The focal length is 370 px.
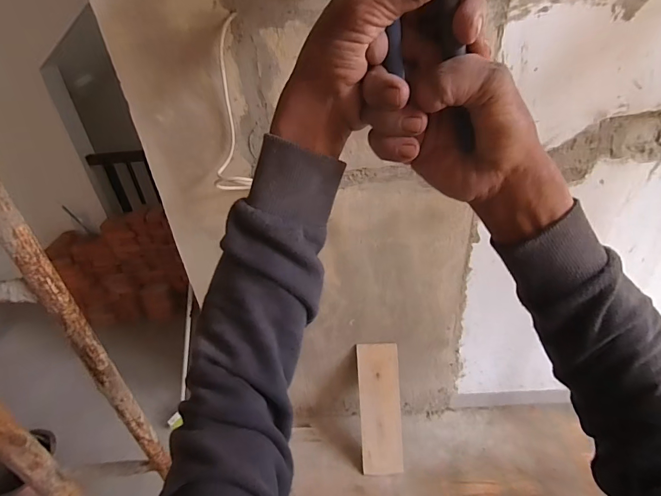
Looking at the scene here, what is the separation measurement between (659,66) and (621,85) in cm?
8.3

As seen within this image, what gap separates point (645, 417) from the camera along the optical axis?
10.03 inches

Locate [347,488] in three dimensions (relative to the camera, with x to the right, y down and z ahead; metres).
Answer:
(0.060, 0.850, 1.306)

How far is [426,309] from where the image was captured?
1280 millimetres

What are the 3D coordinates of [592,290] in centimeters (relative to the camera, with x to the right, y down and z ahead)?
(18.4, 3.0, 26.0)

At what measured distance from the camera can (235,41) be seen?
0.85 m

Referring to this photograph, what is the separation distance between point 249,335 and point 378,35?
0.21 metres

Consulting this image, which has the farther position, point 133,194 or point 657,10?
point 133,194

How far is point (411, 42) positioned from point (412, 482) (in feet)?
4.79

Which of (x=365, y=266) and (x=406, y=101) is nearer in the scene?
(x=406, y=101)

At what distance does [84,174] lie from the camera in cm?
196.5

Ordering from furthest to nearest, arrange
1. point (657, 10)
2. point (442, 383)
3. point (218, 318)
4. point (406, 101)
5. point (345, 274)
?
1. point (442, 383)
2. point (345, 274)
3. point (657, 10)
4. point (218, 318)
5. point (406, 101)

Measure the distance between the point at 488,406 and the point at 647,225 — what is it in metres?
0.86

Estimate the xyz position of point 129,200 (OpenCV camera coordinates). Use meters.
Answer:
(-1.135, -0.271, 2.090)

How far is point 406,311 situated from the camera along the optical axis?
127.9 centimetres

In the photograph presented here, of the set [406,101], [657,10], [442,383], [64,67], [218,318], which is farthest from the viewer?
[64,67]

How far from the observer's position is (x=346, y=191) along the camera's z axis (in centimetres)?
105.3

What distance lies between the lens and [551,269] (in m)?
0.26

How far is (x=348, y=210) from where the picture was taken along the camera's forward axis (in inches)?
42.48

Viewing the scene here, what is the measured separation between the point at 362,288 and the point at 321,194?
984 mm

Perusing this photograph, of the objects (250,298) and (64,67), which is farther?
(64,67)

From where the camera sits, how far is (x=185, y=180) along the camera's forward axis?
1.04m

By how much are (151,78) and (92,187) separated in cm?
141.0
